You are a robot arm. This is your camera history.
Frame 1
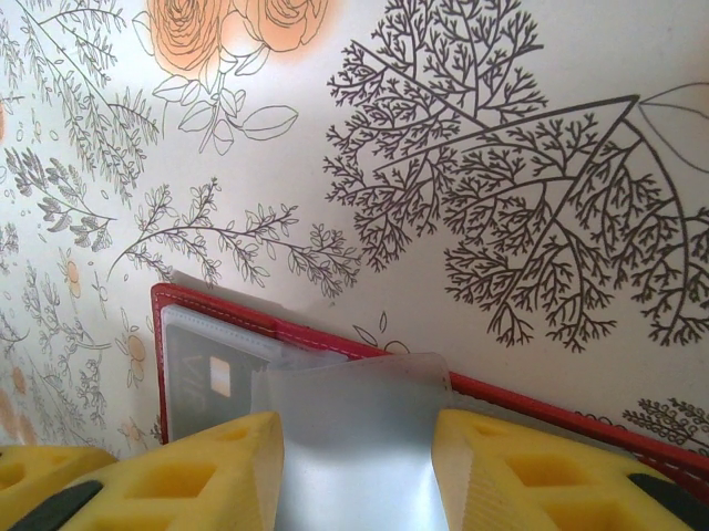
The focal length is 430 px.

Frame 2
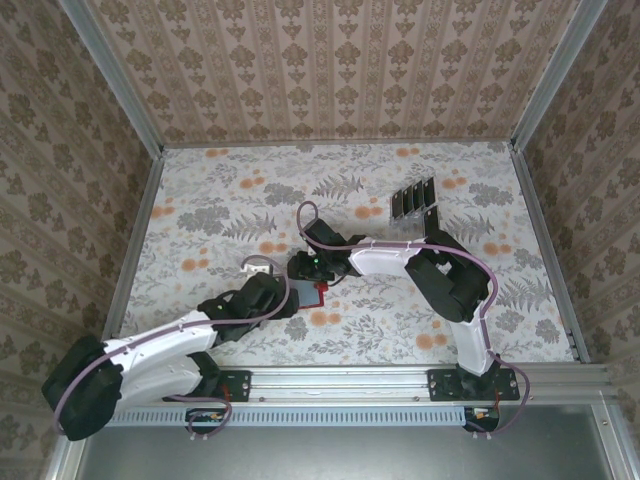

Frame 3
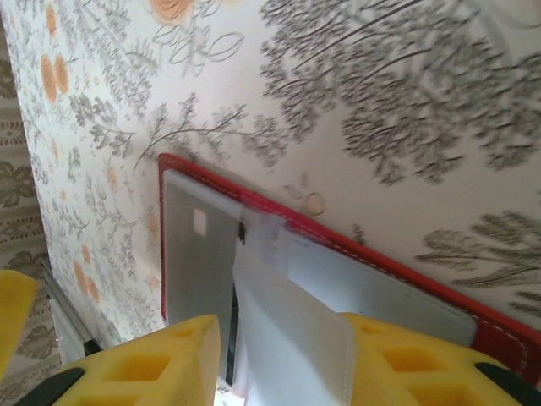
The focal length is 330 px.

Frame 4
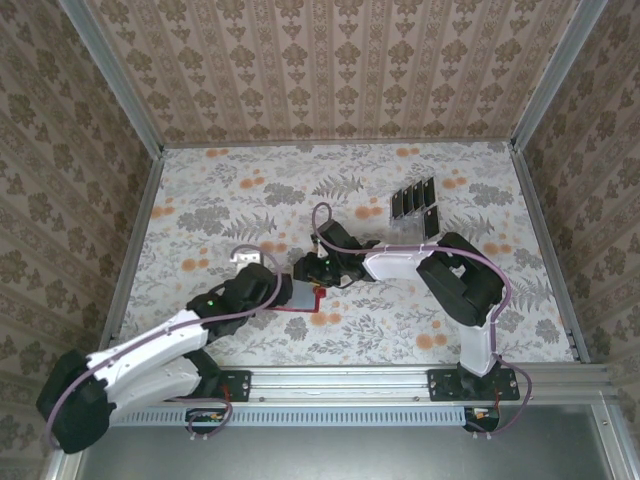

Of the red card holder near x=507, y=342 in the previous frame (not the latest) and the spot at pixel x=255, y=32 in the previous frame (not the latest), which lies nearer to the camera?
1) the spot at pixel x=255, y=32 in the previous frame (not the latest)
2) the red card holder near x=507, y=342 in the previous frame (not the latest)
2)
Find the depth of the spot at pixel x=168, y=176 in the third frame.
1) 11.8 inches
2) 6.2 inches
2)
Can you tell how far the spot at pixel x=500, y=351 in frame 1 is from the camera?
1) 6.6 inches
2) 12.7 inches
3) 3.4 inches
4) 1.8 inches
3)
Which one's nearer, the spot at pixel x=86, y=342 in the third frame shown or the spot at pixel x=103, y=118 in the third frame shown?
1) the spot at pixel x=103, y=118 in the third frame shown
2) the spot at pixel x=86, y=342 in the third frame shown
1)
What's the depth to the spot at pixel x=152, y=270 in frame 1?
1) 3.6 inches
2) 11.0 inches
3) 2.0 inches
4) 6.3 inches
4)
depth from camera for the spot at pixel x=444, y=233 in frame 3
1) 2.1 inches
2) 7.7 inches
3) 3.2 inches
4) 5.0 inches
3)
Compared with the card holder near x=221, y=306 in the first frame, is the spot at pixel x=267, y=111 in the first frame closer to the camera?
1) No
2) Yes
2)
